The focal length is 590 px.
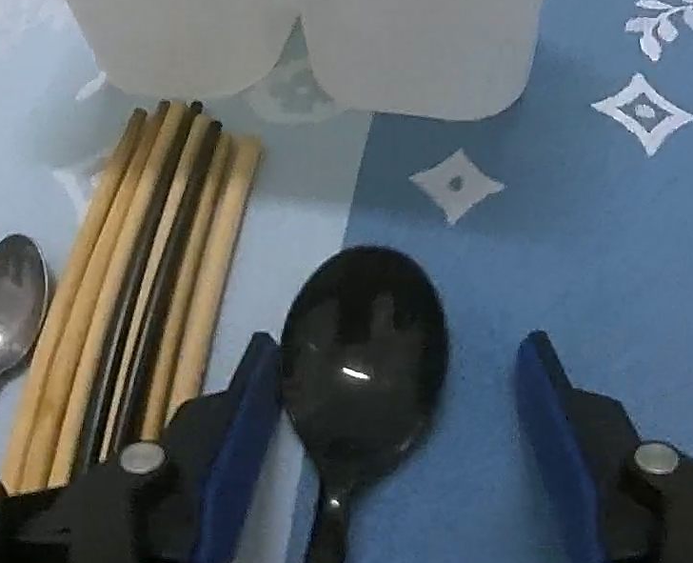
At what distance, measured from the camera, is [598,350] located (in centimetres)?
12.2

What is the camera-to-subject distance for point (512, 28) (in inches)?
5.07

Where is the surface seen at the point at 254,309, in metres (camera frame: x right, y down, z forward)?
(-0.022, 0.007, 0.136)

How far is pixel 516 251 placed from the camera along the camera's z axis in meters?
0.135

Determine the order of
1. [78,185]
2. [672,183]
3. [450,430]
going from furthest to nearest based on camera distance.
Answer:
1. [78,185]
2. [672,183]
3. [450,430]

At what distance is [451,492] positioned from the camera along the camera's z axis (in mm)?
112

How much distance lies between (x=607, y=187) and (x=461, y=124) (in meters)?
0.044

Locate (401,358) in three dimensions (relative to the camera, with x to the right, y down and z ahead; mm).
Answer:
(10, 15, 111)

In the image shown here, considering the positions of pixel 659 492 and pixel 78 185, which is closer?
pixel 659 492

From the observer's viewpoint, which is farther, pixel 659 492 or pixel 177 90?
pixel 177 90

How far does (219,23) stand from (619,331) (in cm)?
13.0

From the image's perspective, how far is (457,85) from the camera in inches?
5.73

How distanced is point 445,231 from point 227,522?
87 millimetres

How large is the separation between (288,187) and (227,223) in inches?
0.77

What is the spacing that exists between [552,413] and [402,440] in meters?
0.030

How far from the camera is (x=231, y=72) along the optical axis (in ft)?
0.534

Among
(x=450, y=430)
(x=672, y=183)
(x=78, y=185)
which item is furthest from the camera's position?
(x=78, y=185)

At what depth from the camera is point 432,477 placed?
0.114 m

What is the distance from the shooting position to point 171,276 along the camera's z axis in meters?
0.137

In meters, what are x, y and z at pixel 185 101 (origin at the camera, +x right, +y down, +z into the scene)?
(-0.050, -0.053, 0.167)

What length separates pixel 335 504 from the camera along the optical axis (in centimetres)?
11.0

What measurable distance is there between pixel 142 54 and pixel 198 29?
2.2cm

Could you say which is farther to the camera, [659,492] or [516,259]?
[516,259]
